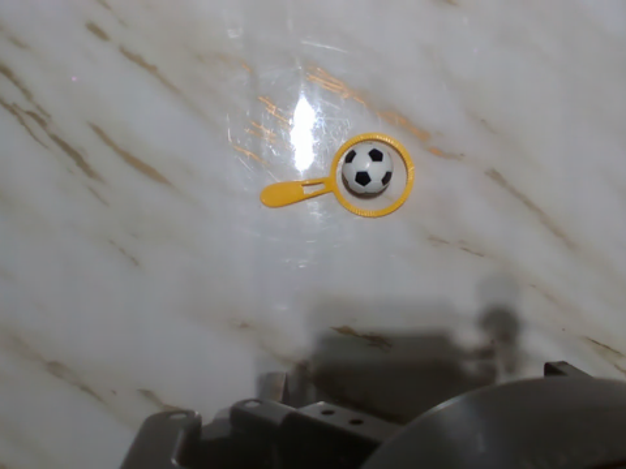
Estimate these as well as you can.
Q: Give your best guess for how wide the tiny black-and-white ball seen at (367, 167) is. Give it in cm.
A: about 3.3 centimeters
